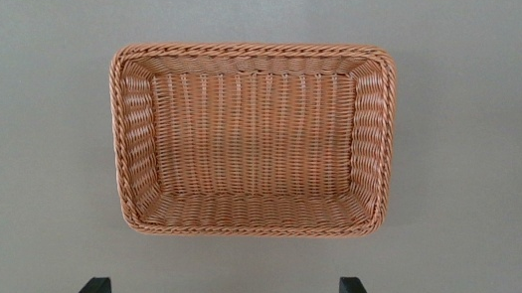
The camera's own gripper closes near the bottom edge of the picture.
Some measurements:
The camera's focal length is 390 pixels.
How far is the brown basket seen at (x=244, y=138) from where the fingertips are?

Approximately 0.375 m.

